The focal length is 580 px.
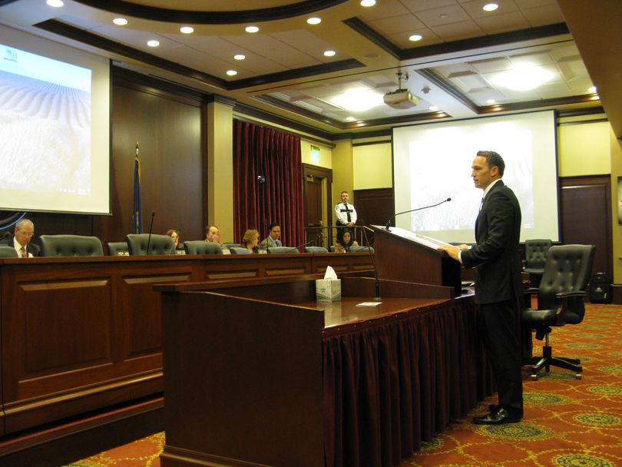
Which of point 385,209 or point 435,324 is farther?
point 385,209

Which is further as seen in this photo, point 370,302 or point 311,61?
point 311,61

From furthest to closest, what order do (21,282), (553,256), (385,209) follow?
(385,209) → (553,256) → (21,282)

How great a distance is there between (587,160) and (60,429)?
34.8 feet

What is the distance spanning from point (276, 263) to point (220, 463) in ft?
10.0

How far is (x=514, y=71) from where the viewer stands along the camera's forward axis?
9.02m

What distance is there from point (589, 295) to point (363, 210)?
484 cm

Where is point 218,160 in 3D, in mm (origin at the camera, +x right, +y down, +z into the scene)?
(-1472, -1166, 9297)

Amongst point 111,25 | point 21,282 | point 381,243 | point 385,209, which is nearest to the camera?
point 21,282

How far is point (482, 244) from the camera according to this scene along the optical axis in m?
3.04

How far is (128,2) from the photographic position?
20.1 feet

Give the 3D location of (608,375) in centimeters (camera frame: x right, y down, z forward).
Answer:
(215, 103, 423)

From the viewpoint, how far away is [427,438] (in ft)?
8.84

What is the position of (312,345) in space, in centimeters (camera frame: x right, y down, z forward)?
(1, 38, 200)

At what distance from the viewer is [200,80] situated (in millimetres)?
8555

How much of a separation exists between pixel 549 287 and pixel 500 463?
102 inches

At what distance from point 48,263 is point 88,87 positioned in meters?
5.08

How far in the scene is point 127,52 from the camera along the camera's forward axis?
7.44 metres

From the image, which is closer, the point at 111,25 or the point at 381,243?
the point at 381,243

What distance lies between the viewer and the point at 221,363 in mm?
2227

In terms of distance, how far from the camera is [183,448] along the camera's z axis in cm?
230

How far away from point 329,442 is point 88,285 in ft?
5.49

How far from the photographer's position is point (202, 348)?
7.49ft
